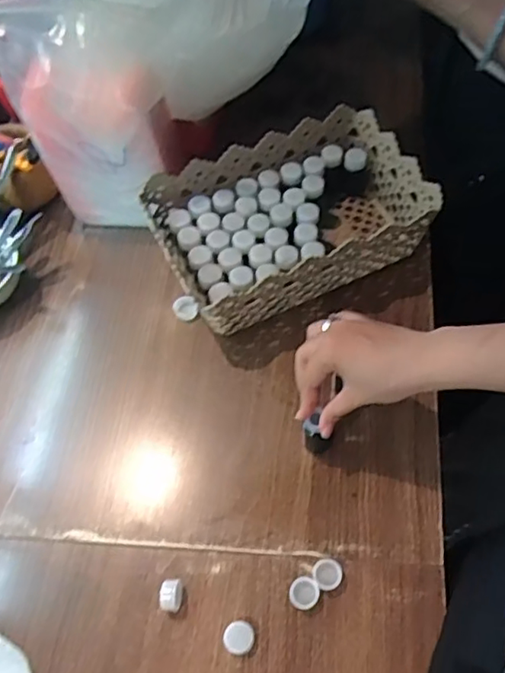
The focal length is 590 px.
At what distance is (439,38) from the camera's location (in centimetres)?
79.5

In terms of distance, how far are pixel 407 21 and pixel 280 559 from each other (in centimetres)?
68.4

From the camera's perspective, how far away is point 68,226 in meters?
0.774

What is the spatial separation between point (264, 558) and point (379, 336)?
9.12 inches

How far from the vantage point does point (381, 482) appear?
0.557 meters

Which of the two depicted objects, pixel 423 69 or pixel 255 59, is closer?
pixel 255 59

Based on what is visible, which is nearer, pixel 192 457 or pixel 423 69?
pixel 192 457

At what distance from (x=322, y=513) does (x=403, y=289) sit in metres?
0.286

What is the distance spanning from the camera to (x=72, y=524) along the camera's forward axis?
568 millimetres

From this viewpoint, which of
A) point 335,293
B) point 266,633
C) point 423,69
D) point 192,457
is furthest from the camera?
point 423,69

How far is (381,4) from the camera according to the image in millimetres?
749

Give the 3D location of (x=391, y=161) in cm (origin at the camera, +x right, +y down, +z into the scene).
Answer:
(16.7, -20.7, 69.8)

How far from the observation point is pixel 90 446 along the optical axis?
0.613 meters

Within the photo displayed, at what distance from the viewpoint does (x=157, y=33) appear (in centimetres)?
59.8

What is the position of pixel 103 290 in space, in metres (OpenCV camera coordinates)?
(-0.175, -0.053, 0.714)

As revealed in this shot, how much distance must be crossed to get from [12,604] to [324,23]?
787 mm

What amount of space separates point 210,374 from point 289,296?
0.399 feet

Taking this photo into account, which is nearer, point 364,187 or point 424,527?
point 424,527

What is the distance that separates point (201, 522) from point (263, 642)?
12.1 cm

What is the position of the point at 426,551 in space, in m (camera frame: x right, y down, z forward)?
(0.162, 0.200, 0.519)

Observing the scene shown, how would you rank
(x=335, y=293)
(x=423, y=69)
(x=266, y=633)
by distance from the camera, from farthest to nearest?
(x=423, y=69), (x=335, y=293), (x=266, y=633)

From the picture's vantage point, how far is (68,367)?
661 mm

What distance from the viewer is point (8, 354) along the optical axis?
67.5 cm
